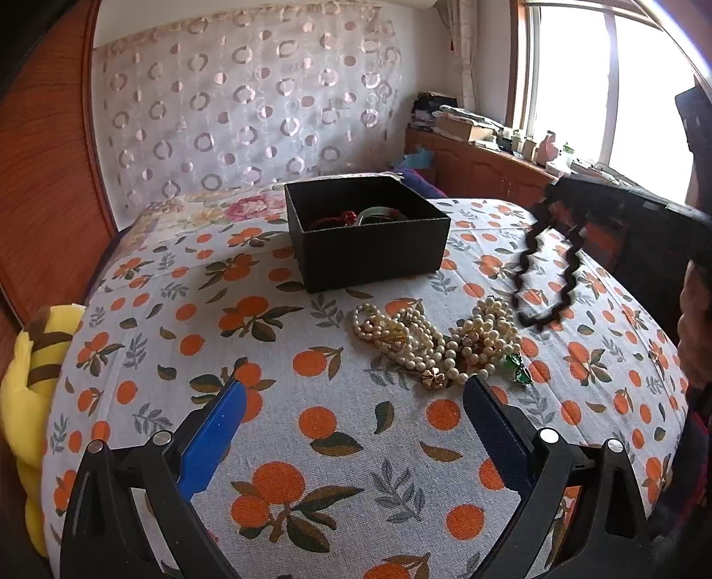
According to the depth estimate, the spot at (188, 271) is 248 mm from the camera.
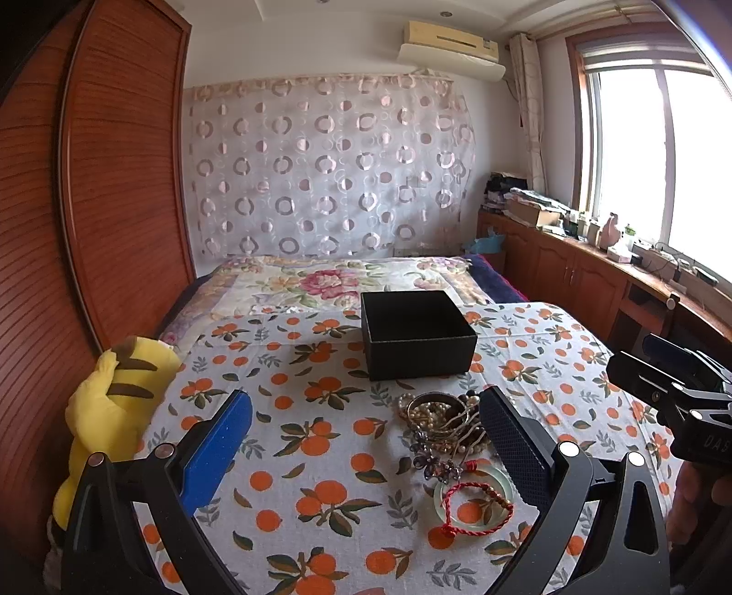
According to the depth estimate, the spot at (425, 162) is 1953 mm from the camera.
